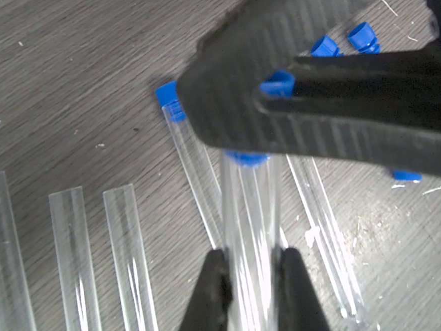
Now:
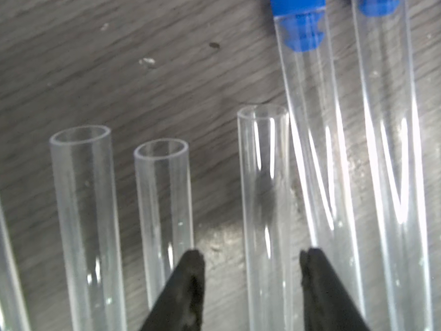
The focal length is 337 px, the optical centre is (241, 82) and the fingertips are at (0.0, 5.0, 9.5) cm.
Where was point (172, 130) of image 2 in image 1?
[118, 181]
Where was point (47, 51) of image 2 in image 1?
[45, 151]
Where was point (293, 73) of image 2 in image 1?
[179, 138]
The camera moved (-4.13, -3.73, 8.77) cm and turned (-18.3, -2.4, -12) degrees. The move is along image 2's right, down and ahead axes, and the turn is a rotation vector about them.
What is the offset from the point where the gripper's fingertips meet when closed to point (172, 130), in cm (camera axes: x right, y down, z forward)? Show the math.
In image 1: (118, 181)
Lens distortion: small
With the camera's turn undone = (118, 181) rotated by (18.3, 2.4, 12) degrees = (131, 46)
Shift in y = 46 - 130 = -84 px
Pixels from centre = 46 - 82 = -36 px
Depth = (focal length * move down - pixels from centre * move ahead) / shift = (337 * (-3.73) - (-36) * 8.77) / (-84) = (-1257.01 - (-315.72)) / (-84) = -941.29 / (-84) = 11.2 cm
Right of the camera = (x - centre x) * depth / focal length = (172 - 241) * 11.2 / 337 = -2.3 cm
Down from the camera = (y - centre y) * depth / focal length = (130 - 82) * 11.2 / 337 = 1.6 cm
From the fingertips = (right, down, depth) - fingertips = (-2.3, 1.6, 11.2) - (0.0, 5.0, 9.5) = (-2.3, -3.4, 1.7) cm
If I closed now, would that point be between the fingertips? no
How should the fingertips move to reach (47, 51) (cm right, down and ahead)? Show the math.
In image 1: (45, 151)
Lens distortion: small, but non-square pixels can throw off triangulation
Estimated depth: about 9.6 cm
Right of the camera = (x - centre x) * depth / focal length = (47 - 241) * 9.6 / 337 = -5.5 cm
Down from the camera = (y - centre y) * depth / focal length = (51 - 82) * 9.6 / 337 = -0.9 cm
From the fingertips = (right, down, depth) - fingertips = (-5.5, -0.9, 9.6) - (0.0, 5.0, 9.5) = (-5.5, -5.9, 0.1) cm
If I closed now, would that point be between the fingertips? no
